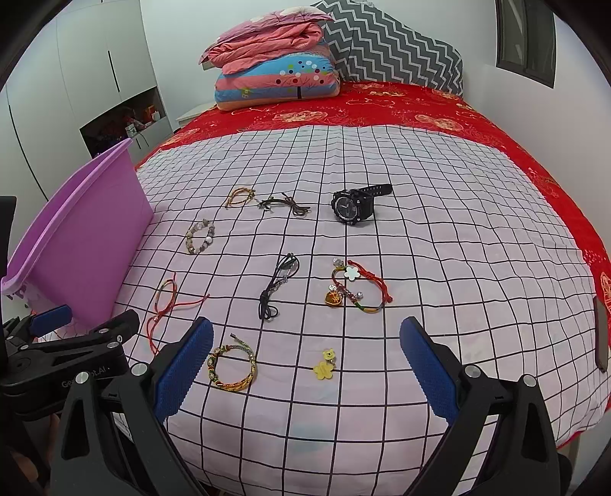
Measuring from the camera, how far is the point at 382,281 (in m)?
0.278

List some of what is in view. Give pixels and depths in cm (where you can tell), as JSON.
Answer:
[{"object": "woven bracelet", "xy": [233, 366]}, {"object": "brown leather cord", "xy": [288, 201]}, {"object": "red string bracelet", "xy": [166, 301]}, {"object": "purple basin", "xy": [76, 248]}, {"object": "black watch", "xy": [353, 205], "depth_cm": 34.3}, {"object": "red cover", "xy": [420, 107], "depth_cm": 88.4}]

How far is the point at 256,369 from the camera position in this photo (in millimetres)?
231

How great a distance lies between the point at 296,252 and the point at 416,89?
1616 mm

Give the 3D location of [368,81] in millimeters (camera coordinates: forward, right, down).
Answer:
(1290, 446, -1294)

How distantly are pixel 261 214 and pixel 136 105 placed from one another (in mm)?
2607

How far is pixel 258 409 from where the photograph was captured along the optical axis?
0.663 feet

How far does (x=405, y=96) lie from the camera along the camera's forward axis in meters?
1.042

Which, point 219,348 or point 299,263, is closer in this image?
point 219,348

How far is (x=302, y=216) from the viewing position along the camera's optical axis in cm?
38.4

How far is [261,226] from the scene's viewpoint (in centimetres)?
37.7

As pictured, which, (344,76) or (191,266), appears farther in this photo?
(344,76)

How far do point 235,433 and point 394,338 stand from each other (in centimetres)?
20.2

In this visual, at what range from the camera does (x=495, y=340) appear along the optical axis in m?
0.205

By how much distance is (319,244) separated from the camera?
0.341 meters

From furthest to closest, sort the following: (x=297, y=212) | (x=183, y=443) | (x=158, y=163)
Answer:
(x=158, y=163), (x=297, y=212), (x=183, y=443)

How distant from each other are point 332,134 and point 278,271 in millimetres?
509

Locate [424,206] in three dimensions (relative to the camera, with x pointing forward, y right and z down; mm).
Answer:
(375, 210, -96)
